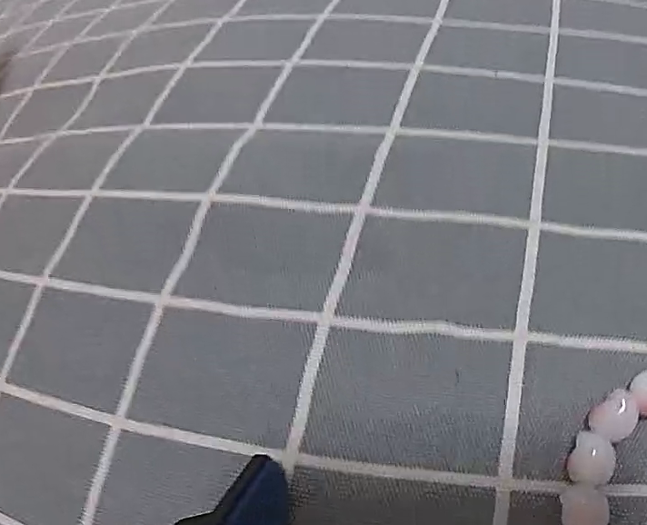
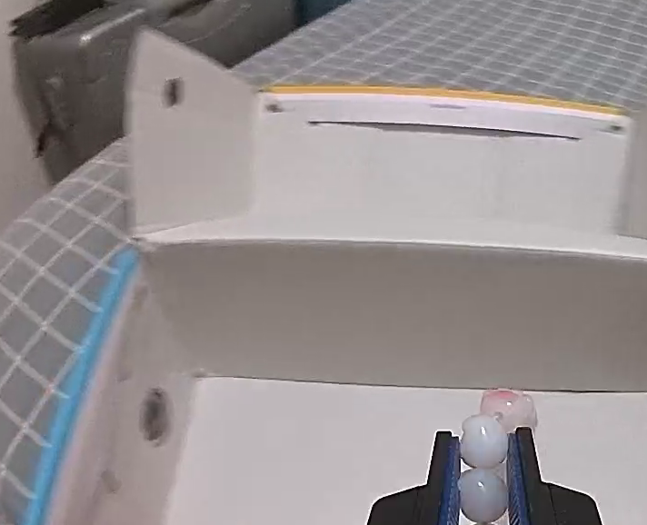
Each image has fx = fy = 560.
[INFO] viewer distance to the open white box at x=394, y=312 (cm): 30.3
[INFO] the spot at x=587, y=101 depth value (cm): 67.3
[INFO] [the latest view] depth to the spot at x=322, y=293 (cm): 30.1
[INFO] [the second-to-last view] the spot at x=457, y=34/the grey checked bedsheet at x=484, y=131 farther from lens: spot at x=457, y=34
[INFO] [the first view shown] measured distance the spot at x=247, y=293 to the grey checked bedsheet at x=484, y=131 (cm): 9.3
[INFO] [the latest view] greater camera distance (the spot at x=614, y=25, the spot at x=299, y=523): spot at x=614, y=25
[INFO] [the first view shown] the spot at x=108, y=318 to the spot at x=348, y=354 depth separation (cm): 2.2
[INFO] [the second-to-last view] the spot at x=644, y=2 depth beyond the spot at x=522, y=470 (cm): 10.8
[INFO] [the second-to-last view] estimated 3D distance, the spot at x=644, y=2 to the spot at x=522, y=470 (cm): 23.4
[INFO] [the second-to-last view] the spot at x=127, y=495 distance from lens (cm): 12.8
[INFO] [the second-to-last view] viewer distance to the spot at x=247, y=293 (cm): 15.5
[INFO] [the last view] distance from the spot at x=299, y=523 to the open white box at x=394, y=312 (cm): 13.2
